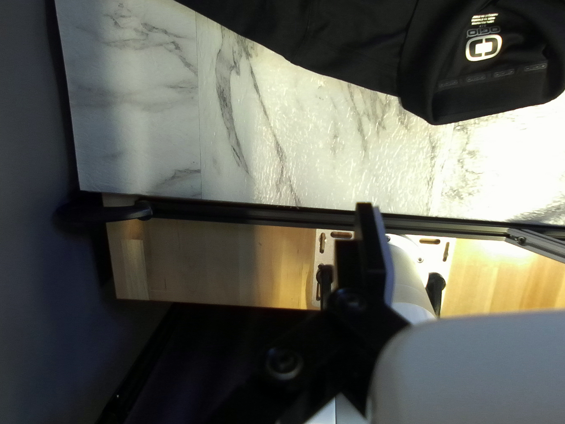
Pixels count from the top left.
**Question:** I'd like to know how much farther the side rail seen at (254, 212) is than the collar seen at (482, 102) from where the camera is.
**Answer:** 82 mm

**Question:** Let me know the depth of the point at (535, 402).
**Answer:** 58 mm

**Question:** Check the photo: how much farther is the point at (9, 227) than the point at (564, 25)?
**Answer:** 64 mm

